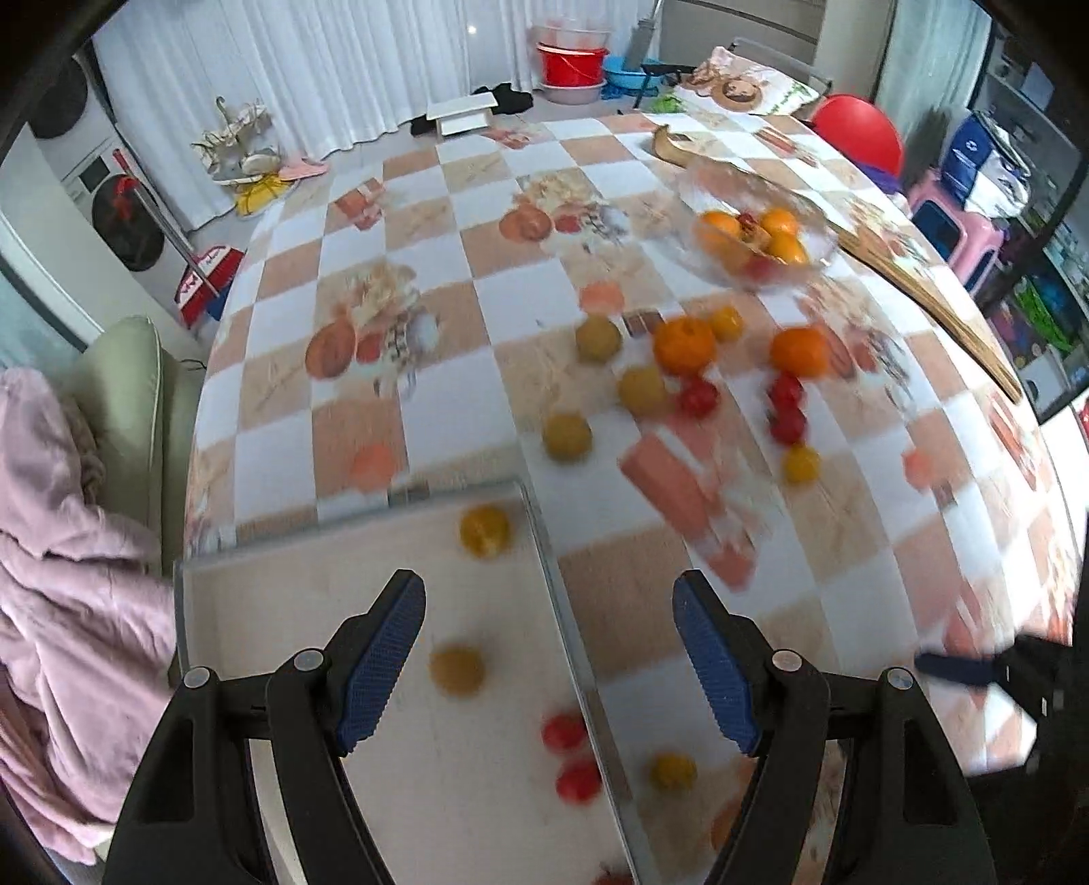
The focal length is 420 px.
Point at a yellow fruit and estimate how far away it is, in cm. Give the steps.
Pixel: (485, 527)
Opposite edges: (485, 505), (485, 557)
Size in pixels = 557 − 505 = 52 px
True size ≈ 2.4 cm
Depth = focal length × true size ÷ size in pixels = 420 × 2.4 ÷ 52 = 19.4 cm
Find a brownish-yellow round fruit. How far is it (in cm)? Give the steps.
Pixel: (599, 339)
Opposite edges: (581, 323), (611, 358)
Size in pixels = √((611 − 581)² + (358 − 323)²) = 46 px
True size ≈ 2.6 cm
Depth = focal length × true size ÷ size in pixels = 420 × 2.6 ÷ 46 = 23.7 cm
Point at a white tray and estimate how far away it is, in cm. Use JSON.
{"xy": [451, 781], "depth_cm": 15.5}
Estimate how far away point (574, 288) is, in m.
0.27
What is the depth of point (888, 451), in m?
0.21
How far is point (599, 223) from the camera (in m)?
0.29
